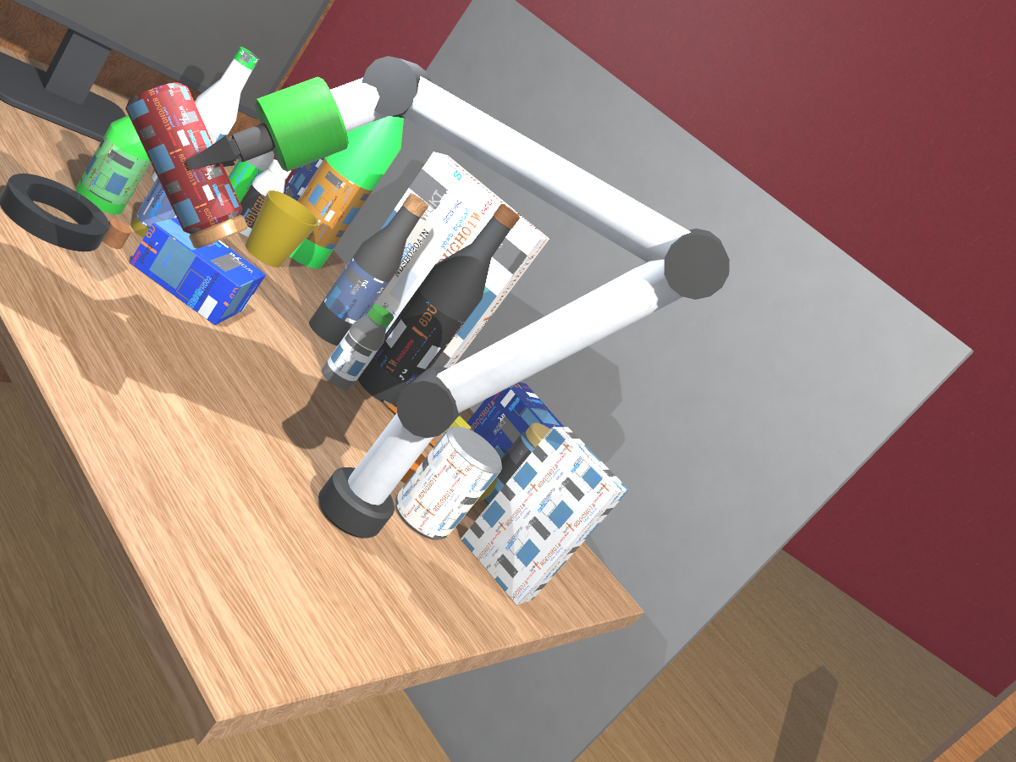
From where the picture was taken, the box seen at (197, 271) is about 1.1 m away.
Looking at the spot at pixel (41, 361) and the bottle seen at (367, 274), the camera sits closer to the spot at pixel (41, 361).
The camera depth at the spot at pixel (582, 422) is 1.6 m.
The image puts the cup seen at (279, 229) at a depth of 1.3 m.
